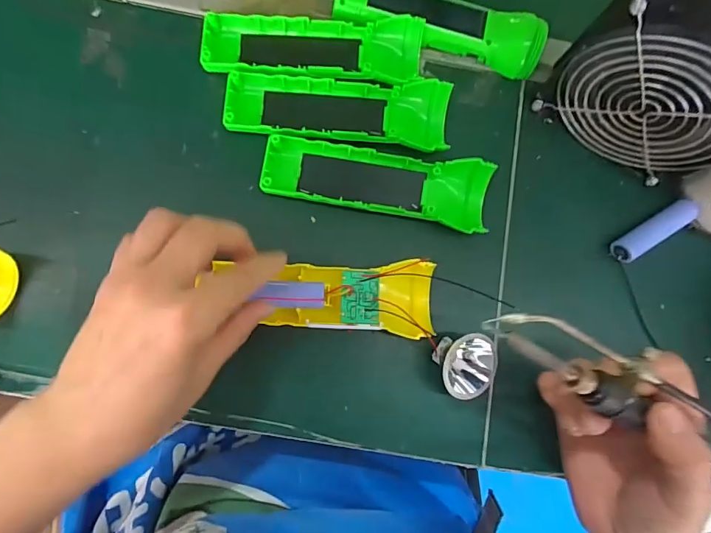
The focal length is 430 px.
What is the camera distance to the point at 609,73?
278mm

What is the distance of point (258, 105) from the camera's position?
0.32 m

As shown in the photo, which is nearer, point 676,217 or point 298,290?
point 298,290

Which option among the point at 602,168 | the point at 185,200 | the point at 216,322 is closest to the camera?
the point at 216,322

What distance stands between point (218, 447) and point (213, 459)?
2.0cm

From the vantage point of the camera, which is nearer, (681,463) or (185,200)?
(681,463)

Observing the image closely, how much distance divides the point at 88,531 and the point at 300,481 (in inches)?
6.62

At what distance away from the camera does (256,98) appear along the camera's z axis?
31.4 cm

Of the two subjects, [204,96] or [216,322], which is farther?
[204,96]

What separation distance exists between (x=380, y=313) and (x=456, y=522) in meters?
0.13

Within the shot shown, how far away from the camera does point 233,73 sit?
0.30 m

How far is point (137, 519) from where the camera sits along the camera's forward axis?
301 mm

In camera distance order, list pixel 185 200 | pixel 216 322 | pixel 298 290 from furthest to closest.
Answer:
pixel 185 200 → pixel 298 290 → pixel 216 322

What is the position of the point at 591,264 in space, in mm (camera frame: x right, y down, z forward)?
(179, -1, 335)

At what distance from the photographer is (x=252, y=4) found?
0.33 m

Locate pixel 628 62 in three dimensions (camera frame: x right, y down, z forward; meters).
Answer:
(0.163, -0.122, 0.264)

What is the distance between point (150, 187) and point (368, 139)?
0.16 m

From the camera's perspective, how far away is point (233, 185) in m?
0.31

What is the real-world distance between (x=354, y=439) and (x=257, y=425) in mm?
67

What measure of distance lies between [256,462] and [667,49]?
15.08 inches

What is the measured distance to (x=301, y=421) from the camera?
0.29 metres

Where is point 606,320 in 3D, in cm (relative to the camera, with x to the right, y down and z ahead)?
(18.9, 4.1, 33.4)

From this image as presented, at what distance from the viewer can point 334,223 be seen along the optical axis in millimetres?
311
